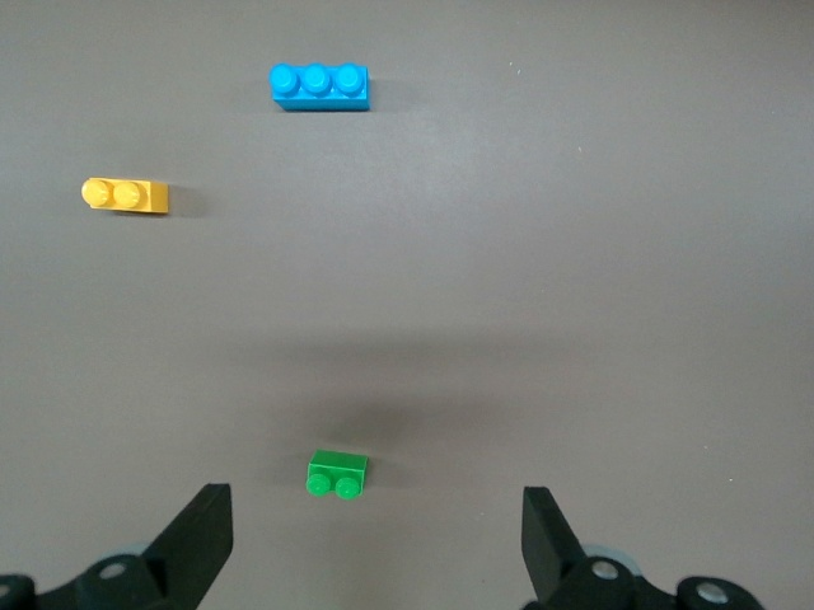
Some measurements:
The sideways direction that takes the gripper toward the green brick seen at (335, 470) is left.
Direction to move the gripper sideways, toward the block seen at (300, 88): left.
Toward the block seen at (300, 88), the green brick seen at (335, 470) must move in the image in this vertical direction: up.
